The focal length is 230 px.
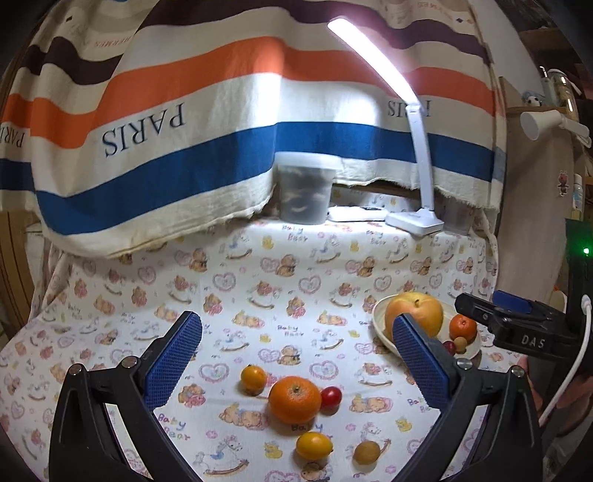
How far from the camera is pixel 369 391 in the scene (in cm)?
21.2

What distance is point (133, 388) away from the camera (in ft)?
0.16

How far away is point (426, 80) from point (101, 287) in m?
0.70

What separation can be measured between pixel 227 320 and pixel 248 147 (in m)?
0.25

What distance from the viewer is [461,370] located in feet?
0.18

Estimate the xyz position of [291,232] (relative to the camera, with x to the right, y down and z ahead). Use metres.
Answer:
(-0.005, -0.022, 0.327)

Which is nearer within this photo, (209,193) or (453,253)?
(209,193)

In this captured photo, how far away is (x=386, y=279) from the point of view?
376mm

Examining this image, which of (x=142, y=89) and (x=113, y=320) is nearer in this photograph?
(x=142, y=89)

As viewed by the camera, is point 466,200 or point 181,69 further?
point 466,200

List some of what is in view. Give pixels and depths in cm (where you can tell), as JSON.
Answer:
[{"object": "loose tangerine", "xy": [295, 399], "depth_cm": 16.6}, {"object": "plate", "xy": [380, 328]}]

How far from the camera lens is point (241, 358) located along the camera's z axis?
0.838ft

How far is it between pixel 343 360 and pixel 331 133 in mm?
354

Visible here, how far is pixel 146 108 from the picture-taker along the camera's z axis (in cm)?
21.1

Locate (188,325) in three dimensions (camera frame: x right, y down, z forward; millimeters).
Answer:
(-49, 36, 93)

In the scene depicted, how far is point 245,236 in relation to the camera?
31.7 centimetres

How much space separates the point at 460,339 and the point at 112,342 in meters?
0.51

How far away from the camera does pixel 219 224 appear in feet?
0.92
